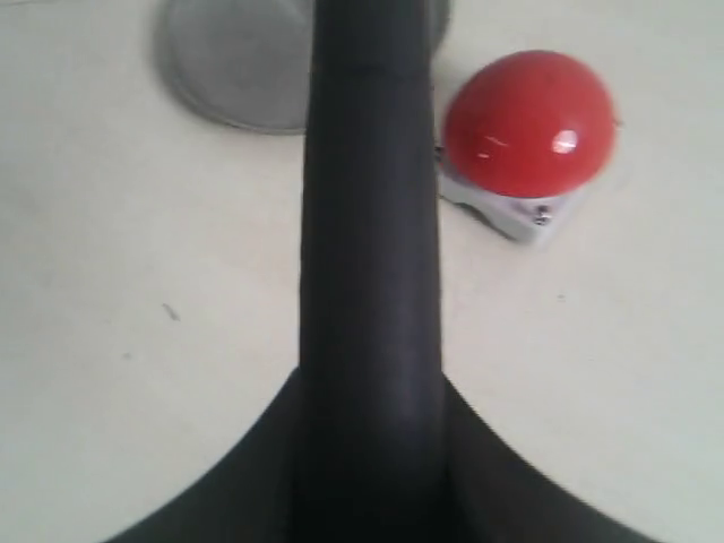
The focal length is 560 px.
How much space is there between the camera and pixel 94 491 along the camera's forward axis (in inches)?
11.65

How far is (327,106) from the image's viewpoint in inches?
3.07

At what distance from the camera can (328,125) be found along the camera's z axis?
7.7 cm

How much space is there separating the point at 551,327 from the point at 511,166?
0.091m

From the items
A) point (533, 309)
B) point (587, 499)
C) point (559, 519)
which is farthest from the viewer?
point (533, 309)

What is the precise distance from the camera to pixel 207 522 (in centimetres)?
6.5

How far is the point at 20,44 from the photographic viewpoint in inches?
17.28

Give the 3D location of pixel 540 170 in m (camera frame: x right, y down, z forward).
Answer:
(0.091, -0.040, 0.281)

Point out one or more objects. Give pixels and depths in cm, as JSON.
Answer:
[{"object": "handle", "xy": [367, 226], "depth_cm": 7.4}, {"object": "button", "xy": [528, 123], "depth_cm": 28.4}]

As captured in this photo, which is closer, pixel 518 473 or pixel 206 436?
pixel 518 473

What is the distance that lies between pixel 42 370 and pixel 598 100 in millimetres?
341

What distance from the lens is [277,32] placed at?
0.406m

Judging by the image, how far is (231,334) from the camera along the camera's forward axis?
32.2 cm

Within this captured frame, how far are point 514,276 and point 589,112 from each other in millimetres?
96

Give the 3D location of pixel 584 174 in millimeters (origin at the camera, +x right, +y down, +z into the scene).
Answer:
(114, -39, 286)

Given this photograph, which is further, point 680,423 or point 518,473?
point 680,423

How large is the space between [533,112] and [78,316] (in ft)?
0.931

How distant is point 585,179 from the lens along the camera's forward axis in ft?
0.946
